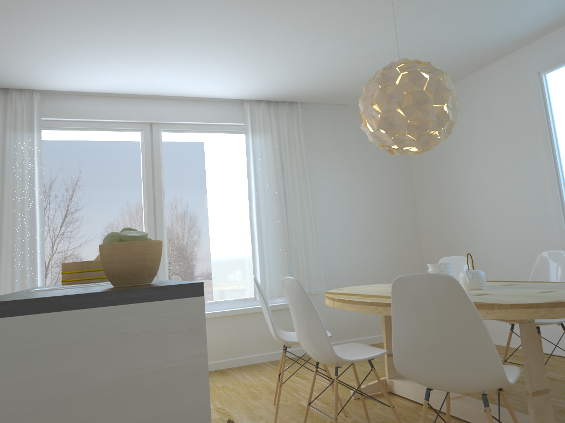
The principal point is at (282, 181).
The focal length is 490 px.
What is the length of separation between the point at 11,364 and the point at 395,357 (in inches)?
54.9

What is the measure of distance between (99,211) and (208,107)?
151cm

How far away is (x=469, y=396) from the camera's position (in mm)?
3215

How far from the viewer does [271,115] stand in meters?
5.32

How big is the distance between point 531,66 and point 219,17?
2808 mm

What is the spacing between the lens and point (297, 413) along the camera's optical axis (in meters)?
3.17

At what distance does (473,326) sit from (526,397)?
1805mm

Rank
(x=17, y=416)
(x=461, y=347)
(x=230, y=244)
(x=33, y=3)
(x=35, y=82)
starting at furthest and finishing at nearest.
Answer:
1. (x=230, y=244)
2. (x=35, y=82)
3. (x=33, y=3)
4. (x=461, y=347)
5. (x=17, y=416)

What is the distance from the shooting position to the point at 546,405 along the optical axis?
7.77ft

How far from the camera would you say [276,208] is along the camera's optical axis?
511 cm

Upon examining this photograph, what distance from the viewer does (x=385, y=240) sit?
5631mm

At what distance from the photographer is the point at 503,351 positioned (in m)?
4.47

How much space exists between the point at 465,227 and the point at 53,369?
15.2ft

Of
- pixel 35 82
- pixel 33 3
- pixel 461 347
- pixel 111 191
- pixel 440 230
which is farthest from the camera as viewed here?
pixel 440 230

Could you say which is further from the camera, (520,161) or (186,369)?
(520,161)

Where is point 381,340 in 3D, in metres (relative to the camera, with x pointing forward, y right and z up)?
(5.38, 1.09, -1.76)

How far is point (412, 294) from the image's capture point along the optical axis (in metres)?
1.86

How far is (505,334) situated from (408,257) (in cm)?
136

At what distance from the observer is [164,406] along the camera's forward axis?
1.30m

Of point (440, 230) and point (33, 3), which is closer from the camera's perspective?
point (33, 3)

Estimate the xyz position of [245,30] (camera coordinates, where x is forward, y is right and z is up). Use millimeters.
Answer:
(3642, -274, 1126)

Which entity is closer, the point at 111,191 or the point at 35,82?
the point at 35,82

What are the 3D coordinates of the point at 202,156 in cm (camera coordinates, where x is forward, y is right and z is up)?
(511, -83, 25)
